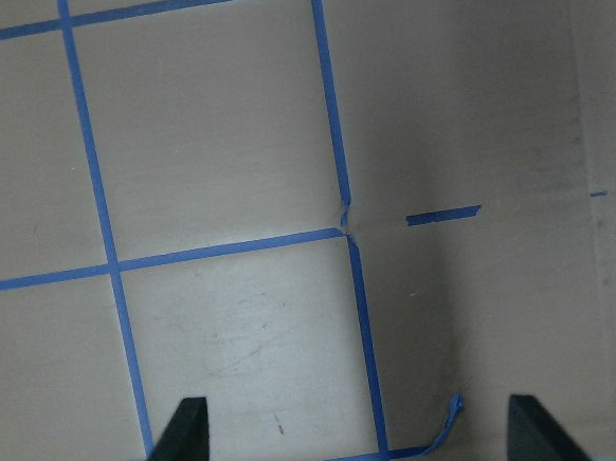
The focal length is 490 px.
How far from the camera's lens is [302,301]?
498mm

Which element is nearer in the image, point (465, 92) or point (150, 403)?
point (465, 92)

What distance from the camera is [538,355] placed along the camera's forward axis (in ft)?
1.626

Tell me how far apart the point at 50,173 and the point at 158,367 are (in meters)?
0.223

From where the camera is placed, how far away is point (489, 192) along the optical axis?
47.9 centimetres

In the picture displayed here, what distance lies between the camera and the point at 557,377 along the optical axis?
497mm

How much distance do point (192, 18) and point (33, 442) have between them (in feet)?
1.527

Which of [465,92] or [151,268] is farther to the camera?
[151,268]

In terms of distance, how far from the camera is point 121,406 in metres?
0.517

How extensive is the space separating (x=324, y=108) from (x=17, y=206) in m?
0.321

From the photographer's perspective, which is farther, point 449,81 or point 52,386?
point 52,386

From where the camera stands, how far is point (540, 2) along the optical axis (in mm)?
457

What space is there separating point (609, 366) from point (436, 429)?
189 millimetres

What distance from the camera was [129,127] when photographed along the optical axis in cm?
48.5

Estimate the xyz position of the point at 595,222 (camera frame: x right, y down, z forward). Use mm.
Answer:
(287, -8, 478)

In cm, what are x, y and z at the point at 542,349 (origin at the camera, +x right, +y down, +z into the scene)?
(24.0, 12.2, 49.5)

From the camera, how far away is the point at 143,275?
50.1cm

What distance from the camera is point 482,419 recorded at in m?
0.505

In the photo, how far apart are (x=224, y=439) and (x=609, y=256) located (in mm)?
435

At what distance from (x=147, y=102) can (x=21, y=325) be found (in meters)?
0.262

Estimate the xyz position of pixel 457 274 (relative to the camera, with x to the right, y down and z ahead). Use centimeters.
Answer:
(15.1, 4.4, 48.9)
